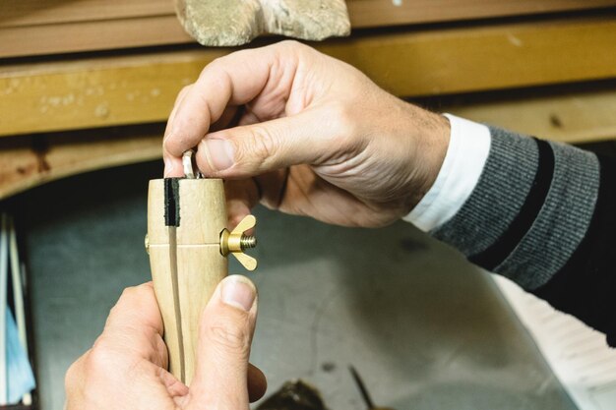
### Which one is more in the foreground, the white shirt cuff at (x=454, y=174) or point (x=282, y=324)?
white shirt cuff at (x=454, y=174)

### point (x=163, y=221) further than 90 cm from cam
no

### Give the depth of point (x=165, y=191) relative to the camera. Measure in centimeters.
37.4

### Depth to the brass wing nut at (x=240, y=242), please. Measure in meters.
0.378

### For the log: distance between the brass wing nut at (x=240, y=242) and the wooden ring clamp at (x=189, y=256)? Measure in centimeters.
2.2

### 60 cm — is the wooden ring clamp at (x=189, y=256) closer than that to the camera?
yes

